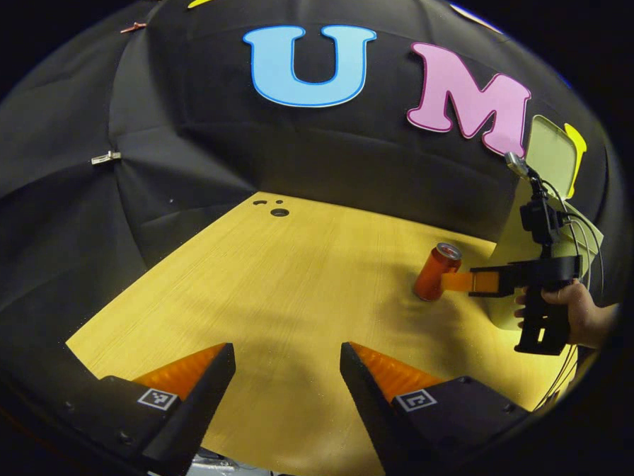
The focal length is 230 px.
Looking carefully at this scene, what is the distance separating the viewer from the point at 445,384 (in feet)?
0.235

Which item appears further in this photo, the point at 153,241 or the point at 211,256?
the point at 153,241

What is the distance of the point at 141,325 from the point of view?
0.808 ft

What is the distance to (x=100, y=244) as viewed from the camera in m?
0.457

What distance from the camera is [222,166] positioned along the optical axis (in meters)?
0.671

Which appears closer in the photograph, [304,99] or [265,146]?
[304,99]

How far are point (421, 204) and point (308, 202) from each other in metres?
0.372

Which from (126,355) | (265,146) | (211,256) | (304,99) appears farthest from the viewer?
(265,146)

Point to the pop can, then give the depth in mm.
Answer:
[436,271], 357 mm

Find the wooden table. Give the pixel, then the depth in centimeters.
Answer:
[284, 282], 40.0 centimeters

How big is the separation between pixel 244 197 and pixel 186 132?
0.339 meters

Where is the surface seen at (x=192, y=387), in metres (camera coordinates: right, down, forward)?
(-0.056, 0.081, 0.073)

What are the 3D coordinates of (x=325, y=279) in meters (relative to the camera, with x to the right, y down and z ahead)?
(0.018, 0.089, 0.425)

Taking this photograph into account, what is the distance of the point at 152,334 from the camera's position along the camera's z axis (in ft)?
0.784

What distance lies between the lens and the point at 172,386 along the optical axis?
69mm

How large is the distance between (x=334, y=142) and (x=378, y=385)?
60.6 centimetres

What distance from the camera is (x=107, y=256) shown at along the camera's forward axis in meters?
0.487

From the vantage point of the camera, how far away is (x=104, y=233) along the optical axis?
0.464 m

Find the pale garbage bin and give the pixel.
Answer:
[509,254]

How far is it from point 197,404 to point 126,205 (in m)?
0.740
